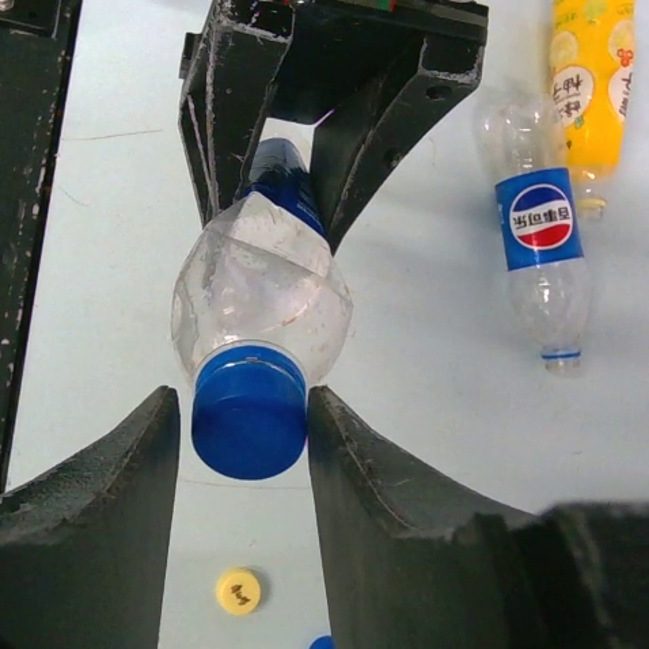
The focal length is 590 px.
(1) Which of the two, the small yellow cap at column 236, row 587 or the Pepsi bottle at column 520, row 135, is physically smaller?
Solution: the small yellow cap
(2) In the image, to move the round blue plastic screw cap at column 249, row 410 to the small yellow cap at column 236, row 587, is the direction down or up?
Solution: down
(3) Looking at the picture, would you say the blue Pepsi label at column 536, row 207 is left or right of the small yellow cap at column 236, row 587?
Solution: right
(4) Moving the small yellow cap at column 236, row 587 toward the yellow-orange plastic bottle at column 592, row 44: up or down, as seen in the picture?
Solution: up
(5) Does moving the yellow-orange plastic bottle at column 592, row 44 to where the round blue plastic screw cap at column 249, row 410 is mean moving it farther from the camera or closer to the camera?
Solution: closer
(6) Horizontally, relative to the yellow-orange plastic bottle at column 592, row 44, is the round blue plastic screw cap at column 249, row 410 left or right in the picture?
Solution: left
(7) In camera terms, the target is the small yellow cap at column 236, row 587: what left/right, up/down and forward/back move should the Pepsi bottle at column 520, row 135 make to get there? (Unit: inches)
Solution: left by 9.6 in; down by 13.7 in; back by 3.7 in
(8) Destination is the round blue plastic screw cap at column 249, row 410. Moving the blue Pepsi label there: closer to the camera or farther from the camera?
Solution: closer
